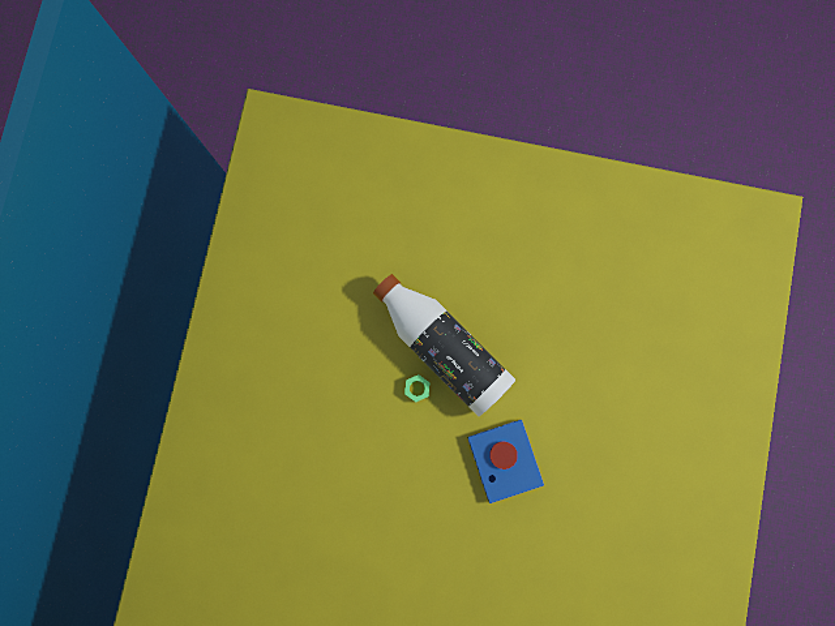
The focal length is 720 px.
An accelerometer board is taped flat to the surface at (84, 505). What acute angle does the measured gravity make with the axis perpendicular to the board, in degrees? 90 degrees
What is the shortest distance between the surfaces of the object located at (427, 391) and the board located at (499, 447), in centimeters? 6.1 centimeters
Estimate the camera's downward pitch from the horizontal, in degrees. 82 degrees
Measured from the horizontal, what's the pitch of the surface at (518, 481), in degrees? 0 degrees
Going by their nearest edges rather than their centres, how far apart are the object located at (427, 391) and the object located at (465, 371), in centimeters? 1.3 centimeters
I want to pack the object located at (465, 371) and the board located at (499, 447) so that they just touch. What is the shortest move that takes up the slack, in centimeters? 1.9 centimeters
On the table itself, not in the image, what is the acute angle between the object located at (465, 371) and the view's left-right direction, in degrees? 45 degrees
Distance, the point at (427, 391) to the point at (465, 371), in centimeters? 6.0 centimeters
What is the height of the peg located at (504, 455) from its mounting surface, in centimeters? 0.7 centimeters
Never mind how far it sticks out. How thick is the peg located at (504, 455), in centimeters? 2.9 centimeters
